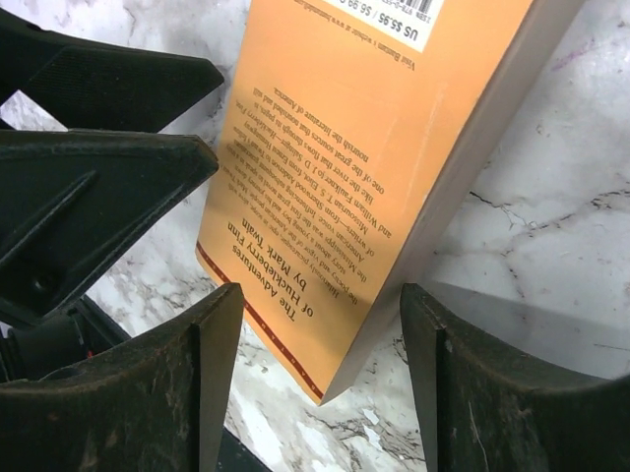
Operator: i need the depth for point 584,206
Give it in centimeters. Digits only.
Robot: 11.1
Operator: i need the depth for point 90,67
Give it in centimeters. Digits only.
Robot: 19.4
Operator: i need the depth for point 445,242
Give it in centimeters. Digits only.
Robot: 14.3
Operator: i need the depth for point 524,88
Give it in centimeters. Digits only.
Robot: 11.2
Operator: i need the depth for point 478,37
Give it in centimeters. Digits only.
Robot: 10.1
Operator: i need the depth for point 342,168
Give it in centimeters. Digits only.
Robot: 14.1
